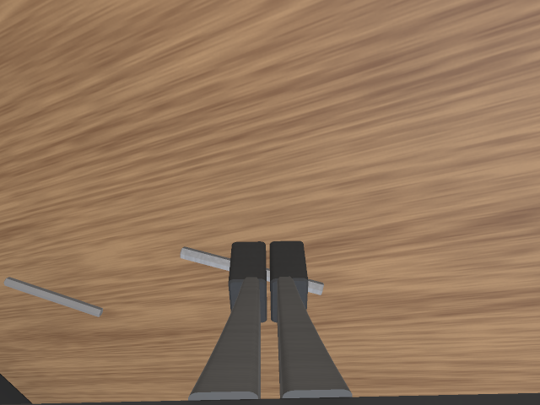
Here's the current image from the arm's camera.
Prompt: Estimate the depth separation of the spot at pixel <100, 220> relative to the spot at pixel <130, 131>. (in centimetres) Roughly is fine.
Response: It's 3cm deeper.

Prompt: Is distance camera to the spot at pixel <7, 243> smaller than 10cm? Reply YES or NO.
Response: NO.

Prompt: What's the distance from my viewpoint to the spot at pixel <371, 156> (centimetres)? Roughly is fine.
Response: I'd estimate 12cm.

